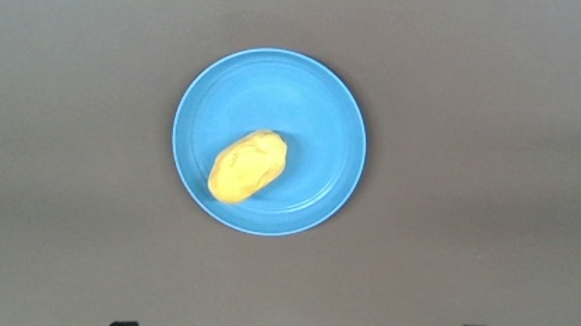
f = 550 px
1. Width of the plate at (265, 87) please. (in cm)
20.0cm wide.
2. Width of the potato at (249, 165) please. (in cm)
5.3cm wide.
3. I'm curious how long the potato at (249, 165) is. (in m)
My estimate is 0.087m.
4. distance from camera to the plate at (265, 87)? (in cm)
The camera is 56.8cm from the plate at (265, 87).
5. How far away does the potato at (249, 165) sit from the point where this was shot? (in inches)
Estimated at 20.9in.
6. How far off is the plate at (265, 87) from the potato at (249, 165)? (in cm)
~8.7cm
